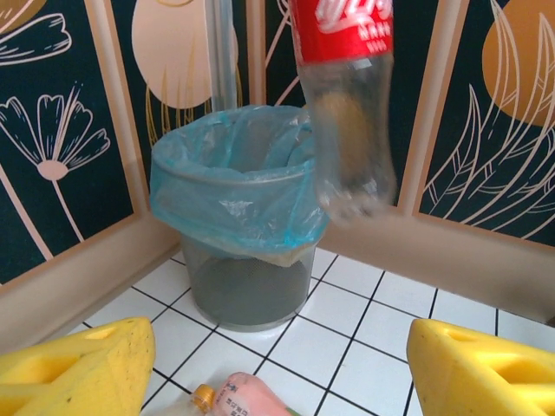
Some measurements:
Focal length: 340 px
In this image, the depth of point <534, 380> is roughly 0.068 meters.
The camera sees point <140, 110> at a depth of 0.612 meters.
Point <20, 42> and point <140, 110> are 0.202 meters apart.
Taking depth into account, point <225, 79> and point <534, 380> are 0.762 meters apart.
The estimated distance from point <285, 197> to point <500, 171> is 0.401 meters.
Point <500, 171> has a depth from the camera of 0.570 meters.
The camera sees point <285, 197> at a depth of 0.414 meters.
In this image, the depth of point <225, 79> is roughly 0.742 meters.
